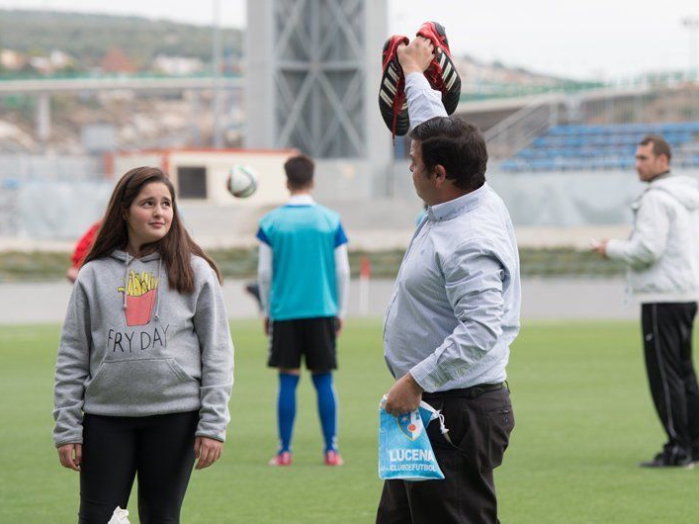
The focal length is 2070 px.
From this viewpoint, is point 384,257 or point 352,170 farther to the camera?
point 352,170

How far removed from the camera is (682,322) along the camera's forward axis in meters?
13.7

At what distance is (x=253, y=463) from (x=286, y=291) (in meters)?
1.39

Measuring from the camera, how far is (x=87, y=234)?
14360mm

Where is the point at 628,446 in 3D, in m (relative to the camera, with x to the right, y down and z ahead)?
(2.10, 1.39, 15.58)

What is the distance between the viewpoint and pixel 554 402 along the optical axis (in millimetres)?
19980

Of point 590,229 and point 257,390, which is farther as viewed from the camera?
point 590,229

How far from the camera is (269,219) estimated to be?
14.2 metres

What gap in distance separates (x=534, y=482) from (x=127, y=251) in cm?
599

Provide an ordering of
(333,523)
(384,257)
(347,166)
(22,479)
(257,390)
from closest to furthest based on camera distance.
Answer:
(333,523) → (22,479) → (257,390) → (384,257) → (347,166)

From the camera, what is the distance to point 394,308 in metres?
7.22

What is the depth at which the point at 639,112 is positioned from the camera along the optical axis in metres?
77.5

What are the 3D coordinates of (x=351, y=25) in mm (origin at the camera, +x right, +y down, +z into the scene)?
(64, -7630, 66818)

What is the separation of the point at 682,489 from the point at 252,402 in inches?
317

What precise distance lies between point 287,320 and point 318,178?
2069 inches

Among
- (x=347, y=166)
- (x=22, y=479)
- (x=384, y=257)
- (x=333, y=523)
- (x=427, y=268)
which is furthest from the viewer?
(x=347, y=166)

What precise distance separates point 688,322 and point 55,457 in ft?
15.2

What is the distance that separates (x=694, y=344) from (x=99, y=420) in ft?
77.1

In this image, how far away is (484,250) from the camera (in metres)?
6.84

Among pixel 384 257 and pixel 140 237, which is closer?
pixel 140 237

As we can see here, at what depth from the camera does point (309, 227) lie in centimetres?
1404

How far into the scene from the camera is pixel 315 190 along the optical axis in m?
66.5

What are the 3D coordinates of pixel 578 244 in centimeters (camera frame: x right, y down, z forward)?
(618, -47, 5582)
